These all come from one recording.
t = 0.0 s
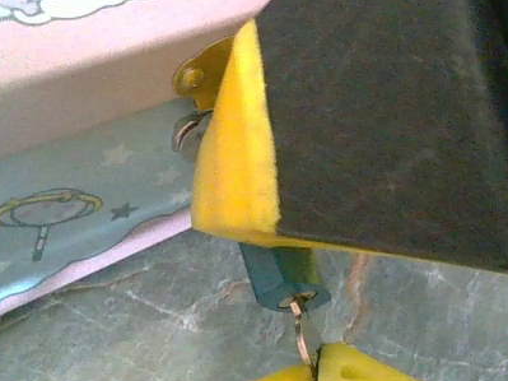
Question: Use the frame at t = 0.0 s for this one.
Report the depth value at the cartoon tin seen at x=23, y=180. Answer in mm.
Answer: About 99 mm.

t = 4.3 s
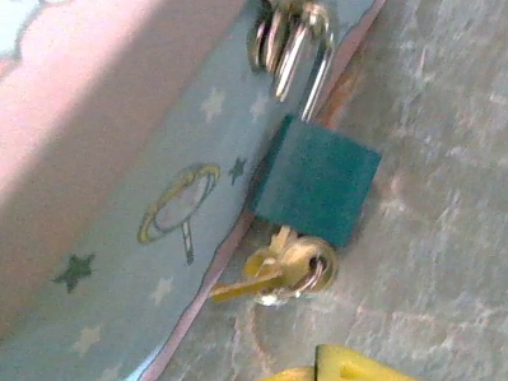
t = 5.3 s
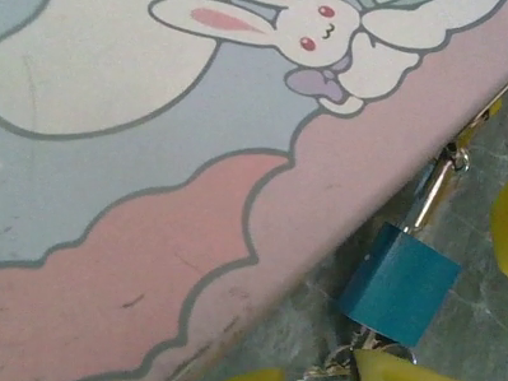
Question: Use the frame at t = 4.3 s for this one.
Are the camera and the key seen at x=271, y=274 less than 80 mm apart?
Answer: No.

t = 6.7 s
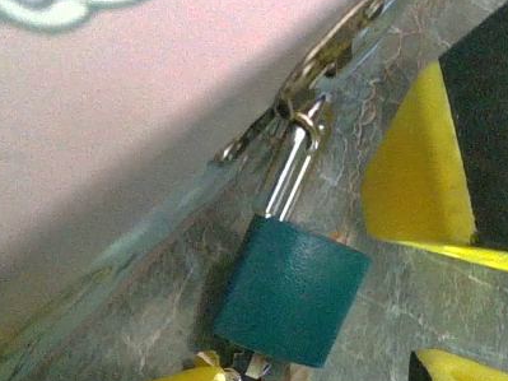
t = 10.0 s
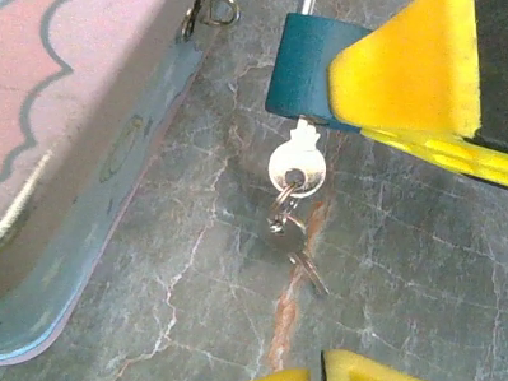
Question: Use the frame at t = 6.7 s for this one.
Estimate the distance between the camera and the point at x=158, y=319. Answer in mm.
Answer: About 104 mm.

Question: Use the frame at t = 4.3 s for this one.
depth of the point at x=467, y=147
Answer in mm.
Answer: About 125 mm.

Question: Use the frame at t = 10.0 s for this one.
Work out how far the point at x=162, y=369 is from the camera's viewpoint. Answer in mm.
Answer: About 125 mm.

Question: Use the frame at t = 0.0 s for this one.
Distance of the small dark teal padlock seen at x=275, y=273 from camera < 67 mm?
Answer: No.

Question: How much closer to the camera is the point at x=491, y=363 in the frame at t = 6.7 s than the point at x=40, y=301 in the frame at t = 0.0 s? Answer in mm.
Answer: 24 mm.

